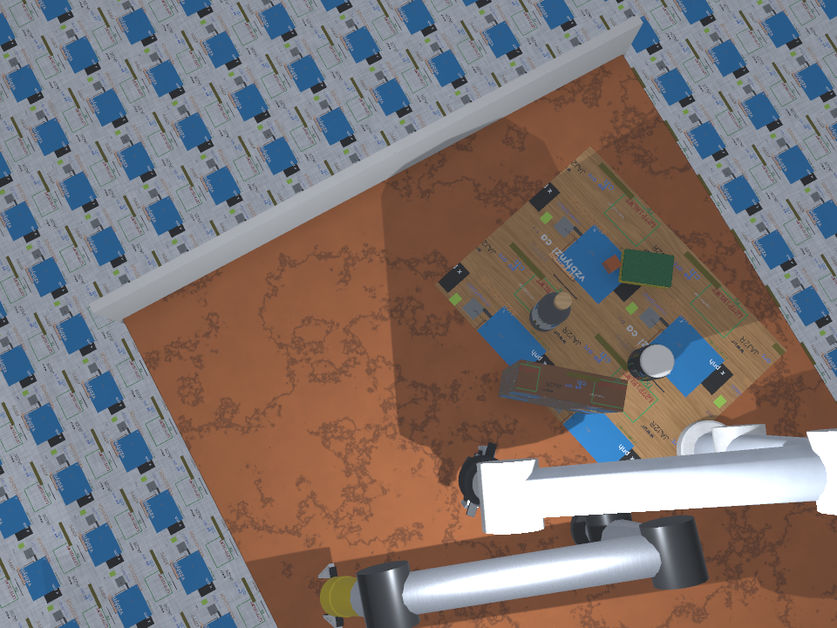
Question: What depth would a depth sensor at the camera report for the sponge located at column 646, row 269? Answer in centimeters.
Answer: About 166 cm.

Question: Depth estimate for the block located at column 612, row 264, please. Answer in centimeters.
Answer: About 167 cm.

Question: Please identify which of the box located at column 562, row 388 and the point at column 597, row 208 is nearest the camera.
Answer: The box located at column 562, row 388.

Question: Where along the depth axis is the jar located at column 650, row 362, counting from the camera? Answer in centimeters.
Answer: About 156 cm.

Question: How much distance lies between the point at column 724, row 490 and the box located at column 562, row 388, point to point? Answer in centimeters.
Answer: About 38 cm.

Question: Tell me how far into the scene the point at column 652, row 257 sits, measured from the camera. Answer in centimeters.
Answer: About 166 cm.

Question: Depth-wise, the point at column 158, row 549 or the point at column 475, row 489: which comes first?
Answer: The point at column 475, row 489.

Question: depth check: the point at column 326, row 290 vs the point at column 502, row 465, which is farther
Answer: The point at column 326, row 290.

